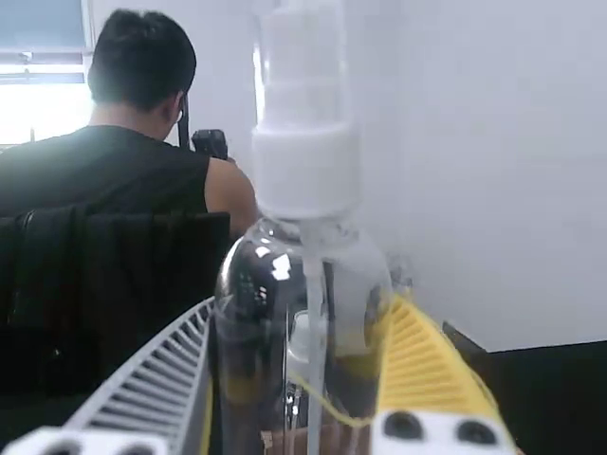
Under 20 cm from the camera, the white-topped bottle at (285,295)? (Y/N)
Y.

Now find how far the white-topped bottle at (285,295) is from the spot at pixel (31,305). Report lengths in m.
From the spot at pixel (31,305) to the white-topped bottle at (285,295) it is 0.541 m.

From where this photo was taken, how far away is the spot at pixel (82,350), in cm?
The spot at pixel (82,350) lies at roughly 55.1 cm from the camera.

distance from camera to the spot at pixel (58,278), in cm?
Relative to the camera, the spot at pixel (58,278) sits at a depth of 54.0 cm.

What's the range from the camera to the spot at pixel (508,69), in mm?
The spot at pixel (508,69) is at a depth of 1075 mm.

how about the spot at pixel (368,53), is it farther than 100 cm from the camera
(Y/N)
Y.

